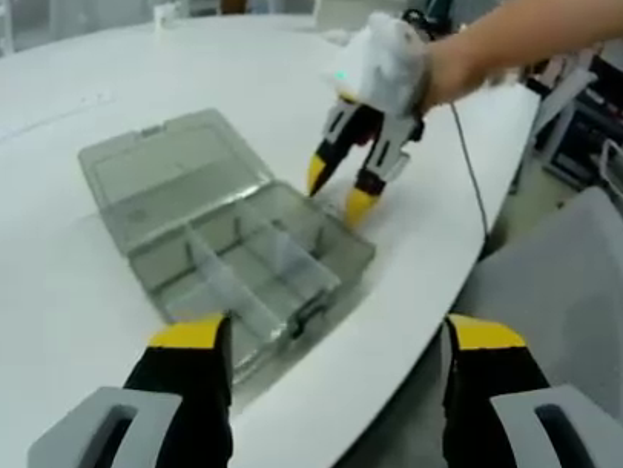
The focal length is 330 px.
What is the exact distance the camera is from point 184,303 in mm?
248

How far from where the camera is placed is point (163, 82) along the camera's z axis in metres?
0.53

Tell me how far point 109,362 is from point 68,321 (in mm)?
53

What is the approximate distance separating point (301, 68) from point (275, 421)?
2.380 ft

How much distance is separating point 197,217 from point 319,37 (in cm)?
102.5

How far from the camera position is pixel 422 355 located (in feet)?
0.87

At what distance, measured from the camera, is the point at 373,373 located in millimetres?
237

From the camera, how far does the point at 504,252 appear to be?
312mm

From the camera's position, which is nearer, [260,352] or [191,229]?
[260,352]

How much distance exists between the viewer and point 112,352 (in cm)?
20.3

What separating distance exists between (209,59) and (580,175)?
314.5 cm

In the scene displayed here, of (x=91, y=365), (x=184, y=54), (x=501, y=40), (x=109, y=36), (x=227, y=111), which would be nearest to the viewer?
(x=91, y=365)

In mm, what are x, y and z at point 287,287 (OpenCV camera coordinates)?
(-21, 47, 280)

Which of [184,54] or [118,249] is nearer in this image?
[118,249]

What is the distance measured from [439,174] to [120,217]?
42.8 cm

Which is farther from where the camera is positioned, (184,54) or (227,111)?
(184,54)

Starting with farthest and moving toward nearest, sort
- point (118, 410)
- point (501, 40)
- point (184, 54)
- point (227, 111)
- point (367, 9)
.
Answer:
1. point (367, 9)
2. point (184, 54)
3. point (227, 111)
4. point (501, 40)
5. point (118, 410)

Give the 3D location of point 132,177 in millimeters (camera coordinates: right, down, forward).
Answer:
(-162, -45, 261)

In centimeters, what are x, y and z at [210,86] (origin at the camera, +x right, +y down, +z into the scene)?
(-19.2, -26.8, 54.4)

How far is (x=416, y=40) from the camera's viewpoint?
198 millimetres

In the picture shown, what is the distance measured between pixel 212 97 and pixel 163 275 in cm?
37.8

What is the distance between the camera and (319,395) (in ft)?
0.72

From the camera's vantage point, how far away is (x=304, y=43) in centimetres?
90.3
